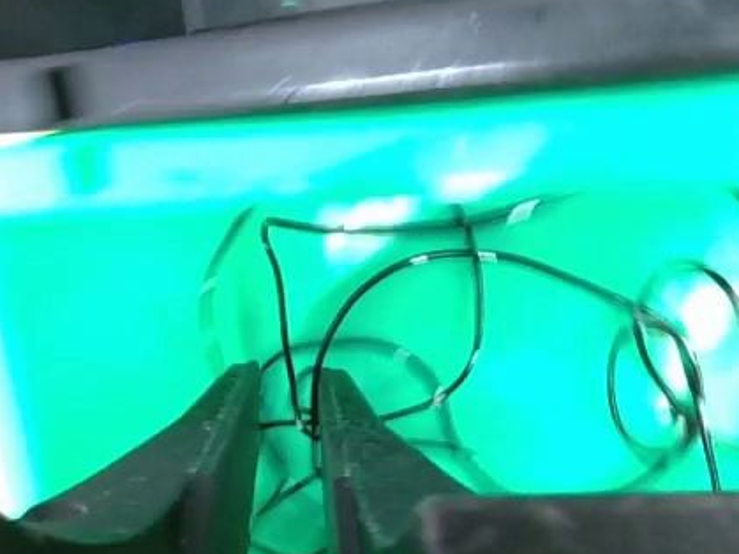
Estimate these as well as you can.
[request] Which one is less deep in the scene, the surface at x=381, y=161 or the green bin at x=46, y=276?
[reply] The surface at x=381, y=161.
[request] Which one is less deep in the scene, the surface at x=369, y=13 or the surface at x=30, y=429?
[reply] The surface at x=369, y=13.
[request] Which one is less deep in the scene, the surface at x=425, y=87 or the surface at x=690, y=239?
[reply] The surface at x=425, y=87.
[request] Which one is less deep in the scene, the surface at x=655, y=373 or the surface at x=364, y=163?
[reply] The surface at x=364, y=163.
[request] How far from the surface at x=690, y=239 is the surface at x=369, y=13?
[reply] 9.4 cm.
